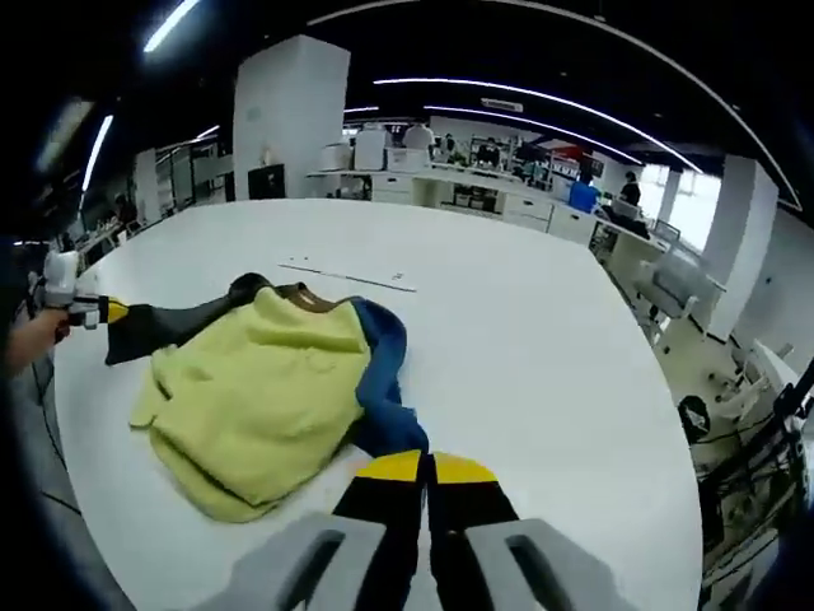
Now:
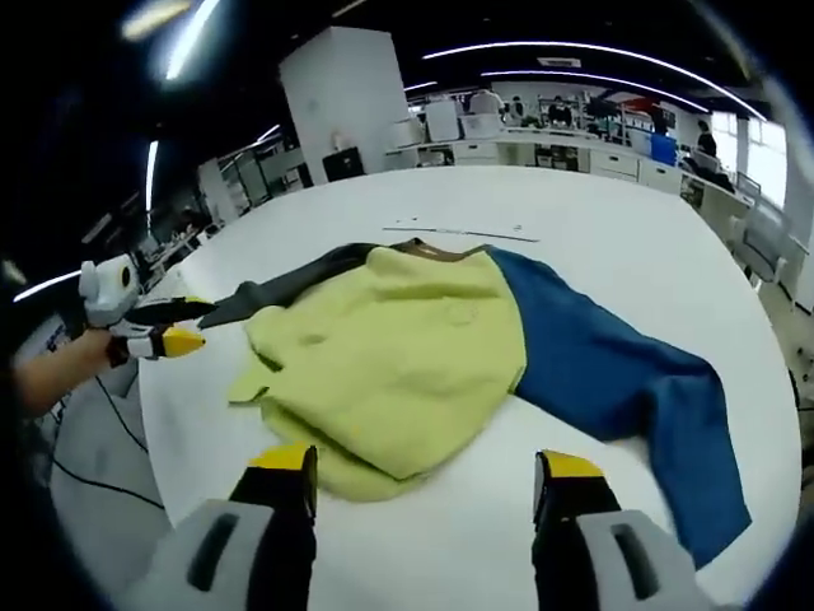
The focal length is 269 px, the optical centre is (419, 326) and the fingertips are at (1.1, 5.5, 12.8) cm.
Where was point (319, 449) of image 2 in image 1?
[193, 475]
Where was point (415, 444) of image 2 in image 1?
[265, 478]
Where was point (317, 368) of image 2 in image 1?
[196, 402]
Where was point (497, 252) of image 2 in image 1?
[365, 304]
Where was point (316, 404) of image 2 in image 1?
[191, 436]
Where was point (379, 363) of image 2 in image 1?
[247, 403]
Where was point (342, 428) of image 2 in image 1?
[210, 459]
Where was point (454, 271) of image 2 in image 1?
[321, 322]
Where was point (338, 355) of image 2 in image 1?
[215, 392]
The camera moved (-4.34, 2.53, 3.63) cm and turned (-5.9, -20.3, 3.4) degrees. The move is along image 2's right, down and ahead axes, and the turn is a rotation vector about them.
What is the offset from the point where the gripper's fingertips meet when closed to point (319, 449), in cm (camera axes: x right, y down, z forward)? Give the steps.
Same point in image 1: (193, 475)
Lens distortion: too large to triangulate
Estimated depth ≈ 16.7 cm
Right of the camera ≈ -7.1 cm
Down from the camera ≈ 8.7 cm
From the fingertips = (right, down, depth) − fingertips = (-7.1, 8.7, 16.7) − (1.1, 5.5, 12.8) = (-8.2, 3.2, 3.9) cm
Between the fingers? no
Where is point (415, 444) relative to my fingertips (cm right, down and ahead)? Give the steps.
Same point in image 1: (265, 478)
Lens distortion: too large to triangulate
Estimated depth ≈ 16.4 cm
Right of the camera ≈ -0.3 cm
Down from the camera ≈ 7.7 cm
From the fingertips = (right, down, depth) − fingertips = (-0.3, 7.7, 16.4) − (1.1, 5.5, 12.8) = (-1.4, 2.2, 3.6) cm
Between the fingers? no
